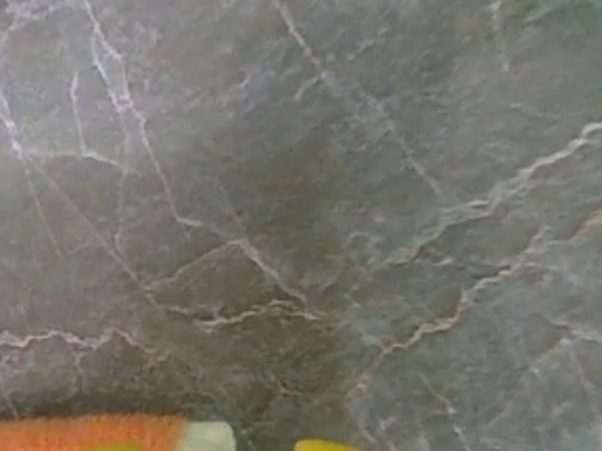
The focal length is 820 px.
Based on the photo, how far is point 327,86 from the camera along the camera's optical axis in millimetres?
106

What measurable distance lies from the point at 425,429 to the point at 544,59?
5.0 cm

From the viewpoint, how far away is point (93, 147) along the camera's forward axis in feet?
0.354

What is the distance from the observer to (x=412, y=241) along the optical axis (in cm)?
10.9

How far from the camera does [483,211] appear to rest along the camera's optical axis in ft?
0.353

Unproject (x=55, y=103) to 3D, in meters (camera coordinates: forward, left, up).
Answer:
(0.107, 0.033, 0.016)

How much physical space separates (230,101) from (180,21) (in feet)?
0.040

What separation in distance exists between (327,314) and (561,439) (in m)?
0.034

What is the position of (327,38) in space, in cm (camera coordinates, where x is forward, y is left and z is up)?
(10.5, -0.3, 2.4)

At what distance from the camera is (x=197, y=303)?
11.1 cm

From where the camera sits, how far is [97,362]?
0.113 m

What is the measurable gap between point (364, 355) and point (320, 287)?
0.011 m

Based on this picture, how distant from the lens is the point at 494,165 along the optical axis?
0.350ft

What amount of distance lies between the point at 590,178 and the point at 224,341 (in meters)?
0.052

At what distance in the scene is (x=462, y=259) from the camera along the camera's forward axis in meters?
0.109

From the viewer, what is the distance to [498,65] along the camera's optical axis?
4.11 inches

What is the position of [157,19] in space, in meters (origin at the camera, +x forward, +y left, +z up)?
(0.105, 0.019, 0.027)
